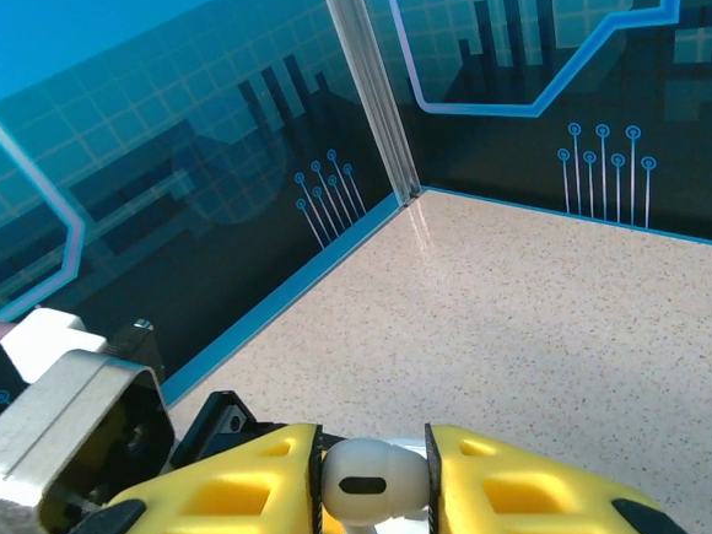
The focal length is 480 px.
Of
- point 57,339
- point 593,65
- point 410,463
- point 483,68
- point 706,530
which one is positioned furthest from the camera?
point 483,68

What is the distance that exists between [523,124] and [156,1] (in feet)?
1.669

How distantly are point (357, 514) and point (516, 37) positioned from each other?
25.71 inches

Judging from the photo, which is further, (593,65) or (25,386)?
(25,386)

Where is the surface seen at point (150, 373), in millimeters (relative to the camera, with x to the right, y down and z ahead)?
(-54, 28, 126)

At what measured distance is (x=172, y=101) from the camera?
2.110 ft

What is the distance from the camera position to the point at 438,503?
0.076m

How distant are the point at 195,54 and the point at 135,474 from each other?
64.0cm

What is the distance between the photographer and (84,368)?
120 mm

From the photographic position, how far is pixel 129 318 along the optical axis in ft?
2.221

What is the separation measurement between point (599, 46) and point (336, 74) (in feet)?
1.333

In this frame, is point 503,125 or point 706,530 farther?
point 503,125

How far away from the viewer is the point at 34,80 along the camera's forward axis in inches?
21.44

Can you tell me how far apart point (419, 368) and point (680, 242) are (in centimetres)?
35.5

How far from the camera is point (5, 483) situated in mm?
99

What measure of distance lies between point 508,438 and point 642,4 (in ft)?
1.511

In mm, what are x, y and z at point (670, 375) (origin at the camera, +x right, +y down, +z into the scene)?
(303, 104, 449)

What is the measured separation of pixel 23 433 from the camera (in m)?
0.106

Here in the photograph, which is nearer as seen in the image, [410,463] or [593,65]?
[410,463]

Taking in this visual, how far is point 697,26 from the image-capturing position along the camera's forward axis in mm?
461

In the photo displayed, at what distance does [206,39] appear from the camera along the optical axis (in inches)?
25.63

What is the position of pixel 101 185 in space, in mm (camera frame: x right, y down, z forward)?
(-323, -103, 614)

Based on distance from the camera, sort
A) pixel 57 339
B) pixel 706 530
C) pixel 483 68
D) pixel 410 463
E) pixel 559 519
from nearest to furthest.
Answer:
pixel 559 519 < pixel 410 463 < pixel 57 339 < pixel 706 530 < pixel 483 68
